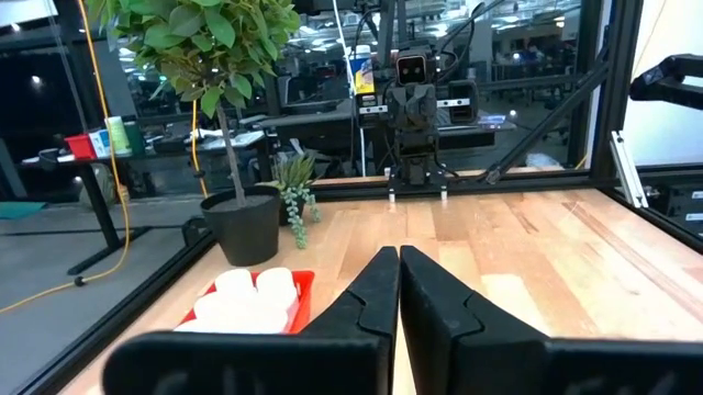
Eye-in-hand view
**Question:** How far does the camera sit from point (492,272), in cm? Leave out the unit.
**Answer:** 46.0

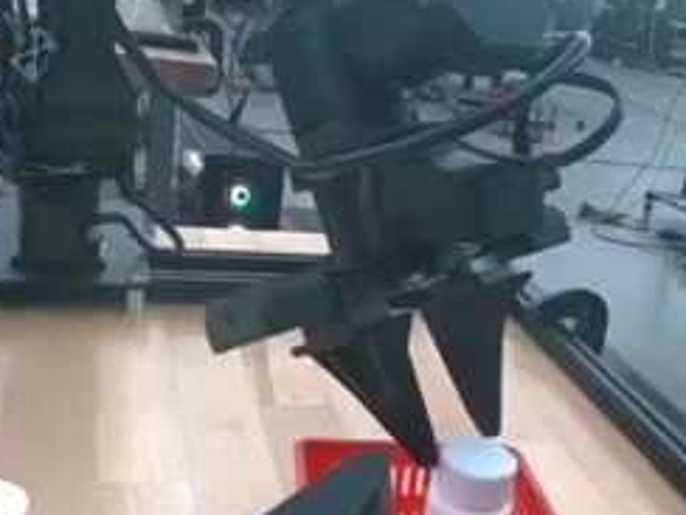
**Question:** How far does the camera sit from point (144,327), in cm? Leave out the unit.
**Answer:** 68.9

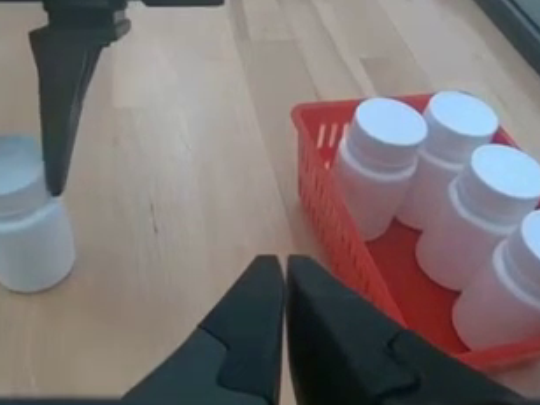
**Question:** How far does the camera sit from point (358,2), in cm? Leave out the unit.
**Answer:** 51.6

